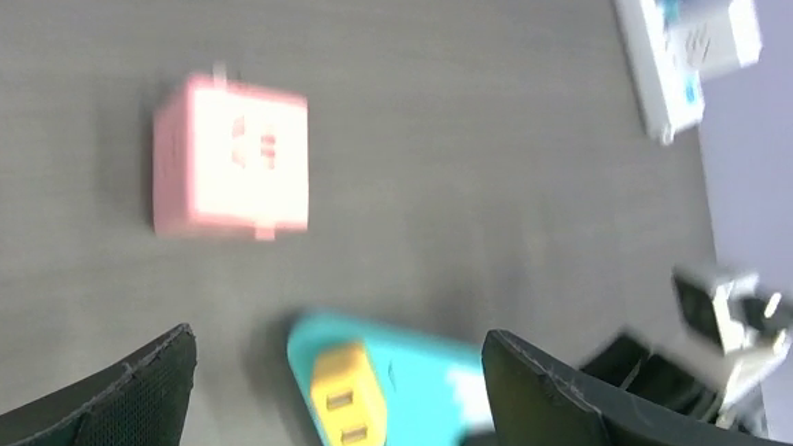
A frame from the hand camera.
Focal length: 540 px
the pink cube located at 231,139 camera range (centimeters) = 24
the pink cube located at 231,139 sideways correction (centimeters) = left 5
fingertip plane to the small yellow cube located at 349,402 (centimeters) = 3
